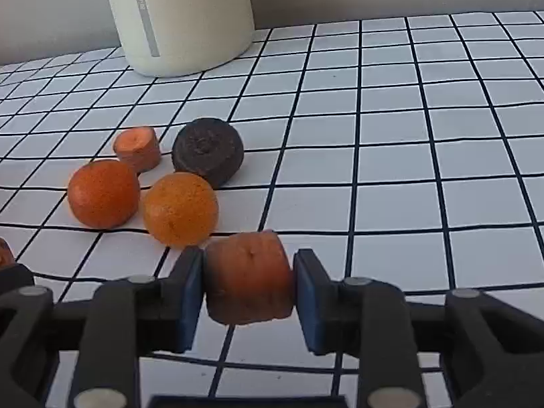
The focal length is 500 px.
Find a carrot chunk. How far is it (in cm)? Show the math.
Position in the image: (248, 277)
Opposite edges: (243, 233), (254, 323)
Apparent size = sqrt((254 - 243)^2 + (323 - 233)^2) = 91 px
True size ≈ 2.4 cm
Distance from the camera = focal length * true size / apparent size = 500 * 2.4 / 91 = 13.2 cm
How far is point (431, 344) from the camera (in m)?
0.085
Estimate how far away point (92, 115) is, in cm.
41.7
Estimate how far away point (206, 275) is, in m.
0.126
